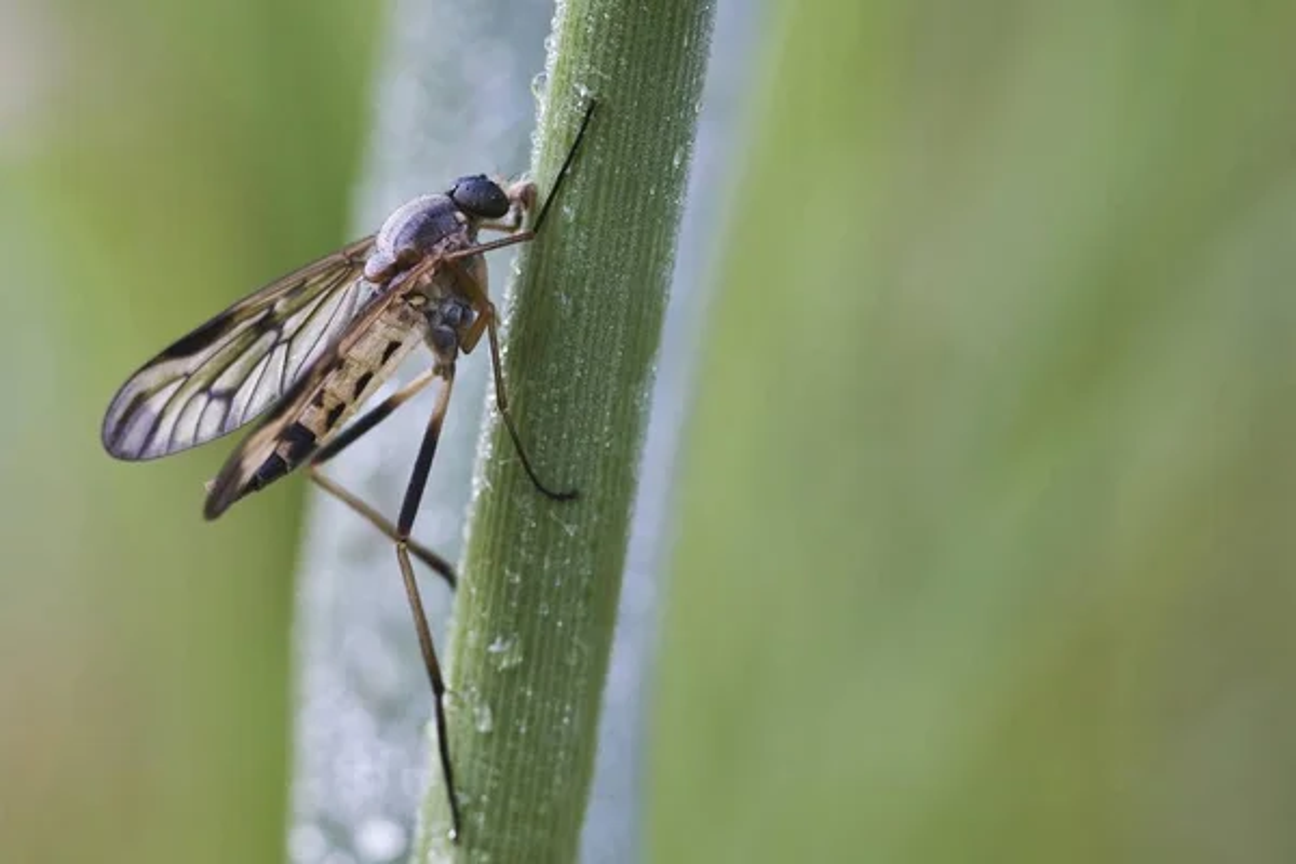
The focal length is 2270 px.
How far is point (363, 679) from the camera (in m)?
0.064
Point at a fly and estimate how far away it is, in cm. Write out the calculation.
Pixel: (342, 368)
Edges: (206, 504), (588, 122)
Apparent size = √((588 − 206)² + (504 − 122)²) = 540 px
Real size ≈ 1.6 cm
Distance from the camera = focal length × real size ÷ apparent size = 2270 × 1.6 ÷ 540 = 6.7 cm
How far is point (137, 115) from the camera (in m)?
0.081
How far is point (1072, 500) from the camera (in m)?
0.070
